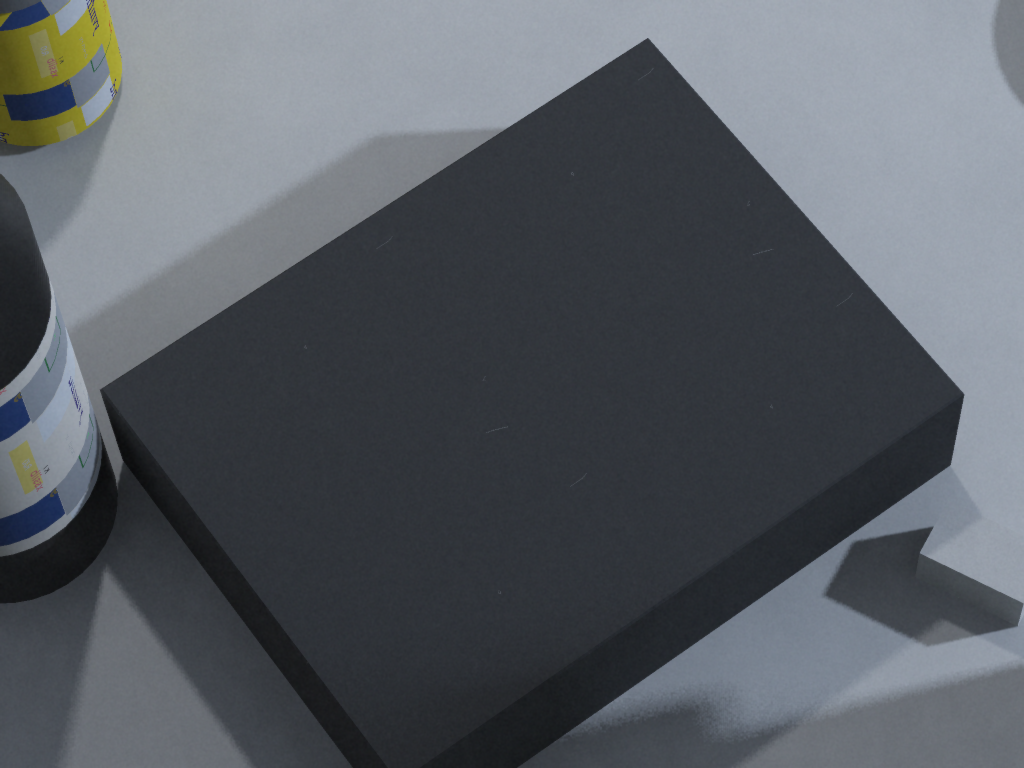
Seen from the camera, of pixel 15,284 and pixel 514,221 the further one is pixel 514,221.
Measured point to point, the box seen at 534,426 and pixel 457,273 are 0.065 m apart.
The distance from pixel 524,722 to pixel 514,221 is 0.179 m.
Looking through the camera, the box seen at 534,426 is about 1.136 m away.
The distance from the camera to pixel 524,722 is 1.111 m.
The 3D distance between pixel 446,740 and pixel 15,284 comes to 0.206 m.
The image puts pixel 457,273 at a depth of 1.163 m.
Between pixel 583,518 and pixel 475,373, the distance is 0.065 m.
